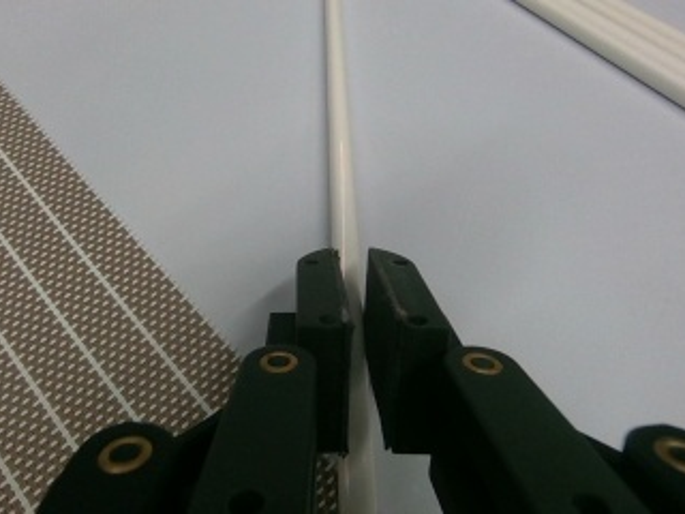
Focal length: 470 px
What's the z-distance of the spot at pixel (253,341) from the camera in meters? The depth of the spot at pixel (253,341) is 0.110 m.
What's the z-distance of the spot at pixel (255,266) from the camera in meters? The depth of the spot at pixel (255,266) is 0.118 m.
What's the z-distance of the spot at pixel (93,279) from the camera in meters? The depth of the spot at pixel (93,279) is 0.111 m.
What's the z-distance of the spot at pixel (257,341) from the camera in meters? The depth of the spot at pixel (257,341) is 0.110 m.
